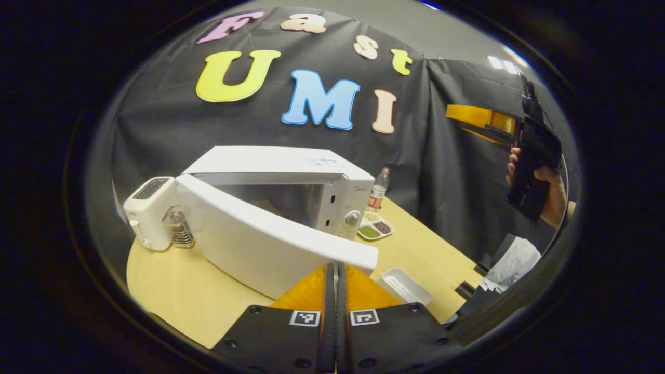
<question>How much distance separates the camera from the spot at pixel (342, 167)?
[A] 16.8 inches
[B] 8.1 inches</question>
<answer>[A]</answer>
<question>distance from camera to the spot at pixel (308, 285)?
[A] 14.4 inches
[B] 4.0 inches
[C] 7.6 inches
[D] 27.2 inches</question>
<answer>[B]</answer>
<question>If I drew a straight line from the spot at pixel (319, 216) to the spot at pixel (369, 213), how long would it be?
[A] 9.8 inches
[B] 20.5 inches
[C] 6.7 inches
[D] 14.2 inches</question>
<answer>[D]</answer>
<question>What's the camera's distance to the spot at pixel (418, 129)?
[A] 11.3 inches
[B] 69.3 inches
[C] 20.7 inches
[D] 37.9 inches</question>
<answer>[D]</answer>
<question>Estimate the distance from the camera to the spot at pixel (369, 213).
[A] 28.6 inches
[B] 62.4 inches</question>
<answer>[A]</answer>
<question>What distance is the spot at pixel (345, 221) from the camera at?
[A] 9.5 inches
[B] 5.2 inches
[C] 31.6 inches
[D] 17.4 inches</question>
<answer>[D]</answer>
